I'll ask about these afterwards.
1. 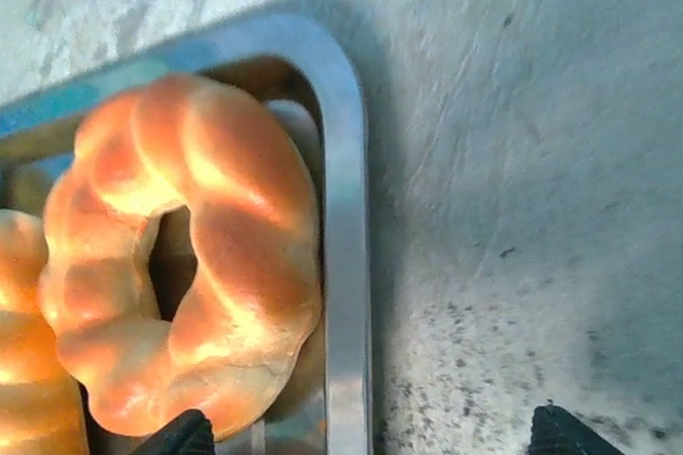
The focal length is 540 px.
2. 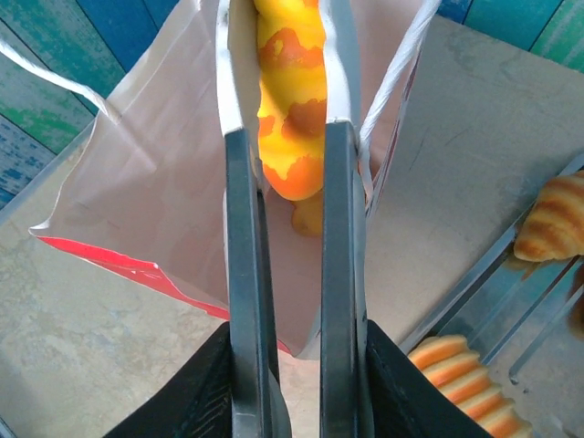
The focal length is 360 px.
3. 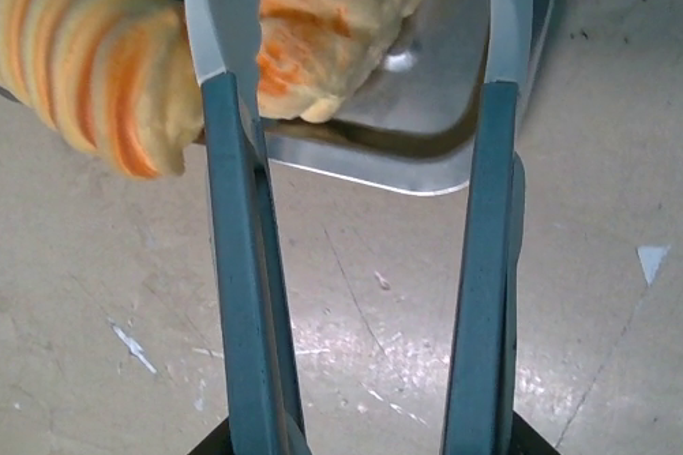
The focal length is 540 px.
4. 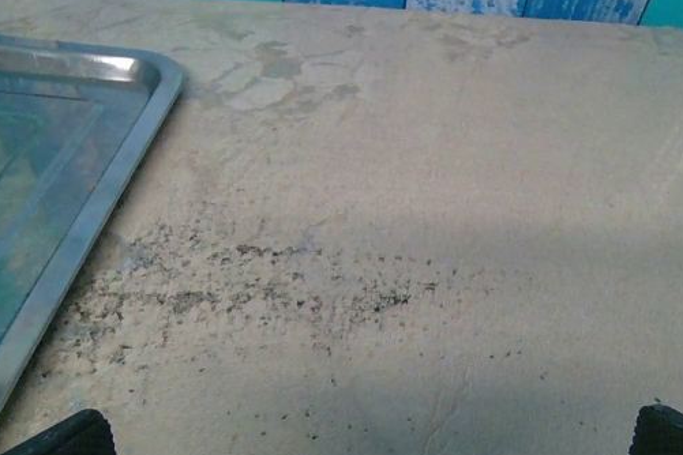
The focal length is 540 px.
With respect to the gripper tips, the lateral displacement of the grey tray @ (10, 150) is 18 cm left.
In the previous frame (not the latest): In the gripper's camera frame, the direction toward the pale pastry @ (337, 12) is up.
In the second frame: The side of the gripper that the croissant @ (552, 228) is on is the right.
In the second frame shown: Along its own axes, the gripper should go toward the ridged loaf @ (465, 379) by 14 cm right and 18 cm down.
